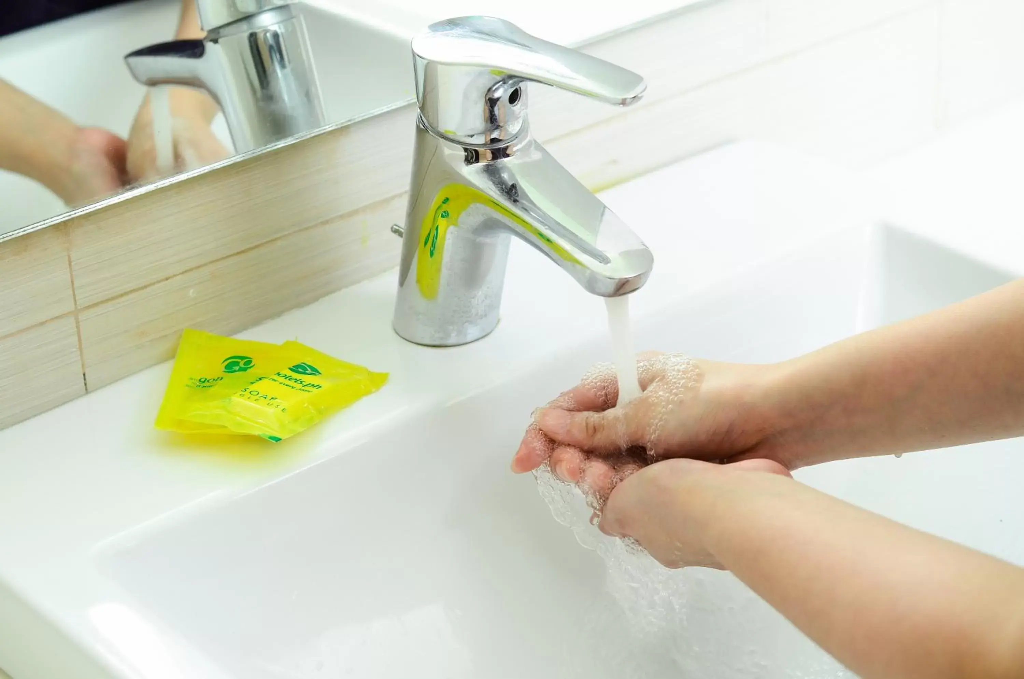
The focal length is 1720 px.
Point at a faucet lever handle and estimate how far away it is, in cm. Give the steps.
Location: (498, 72)
Endpoints: (416, 74), (643, 80)
Span in pixels = √((643 - 416)² + (80 - 74)²) = 227 px
Real span ≈ 11.0 cm
Distance from the camera = focal length · real span / span in pixels = 1720 · 11.0 / 227 = 83.3 cm
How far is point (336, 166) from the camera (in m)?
0.96
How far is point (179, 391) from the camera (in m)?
0.90
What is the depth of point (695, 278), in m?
1.00
